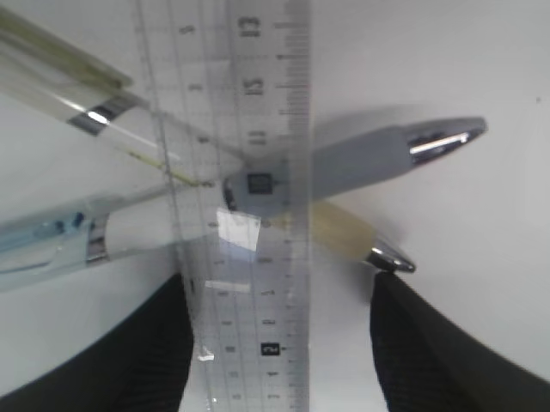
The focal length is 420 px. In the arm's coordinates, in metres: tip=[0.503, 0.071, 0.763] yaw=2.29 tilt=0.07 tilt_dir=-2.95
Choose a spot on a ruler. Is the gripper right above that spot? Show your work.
Ruler: pixel (245, 281)
Going straight down, the gripper lands at: (283, 303)
Offset right in the image ≈ -0.010 m
Offset up in the image ≈ 0.016 m
Image right, in the arm's axes = (cos(yaw), sin(yaw)) = (cos(2.29), sin(2.29)) = (-0.659, 0.752)
Image up, in the arm's axes = (-sin(yaw), cos(yaw)) = (-0.752, -0.659)
Move = offset right · image right + offset up · image up = -0.010 · (-0.659, 0.752) + 0.016 · (-0.752, -0.659) = (-0.005, -0.018) m
Goal = tip + move = (0.503, 0.071) + (-0.005, -0.018) = (0.498, 0.053) m
Length of the move = √((-0.005)² + (-0.018)²) = 0.019 m
Lined up (within 0.02 m)? 0.019 < 0.02, so yes
